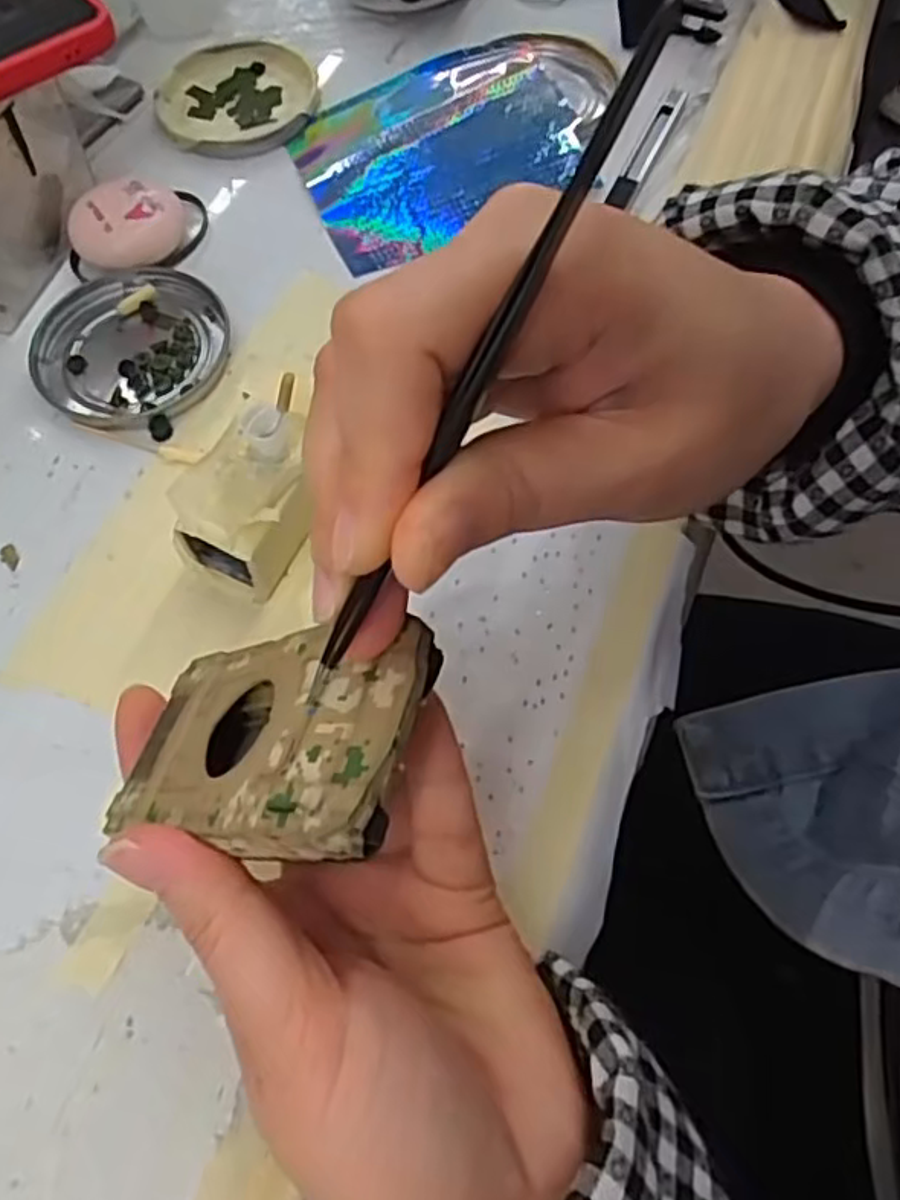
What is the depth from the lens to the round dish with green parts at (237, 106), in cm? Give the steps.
Edge pixels: (154, 99), (320, 99)
Physical size across the view ≈ 8.4 cm
Size in pixels = 320 - 154 = 166 px
Focal length ≈ 860 px
Depth = focal length · physical size / size in pixels = 860 · 8.4 / 166 = 43.5 cm
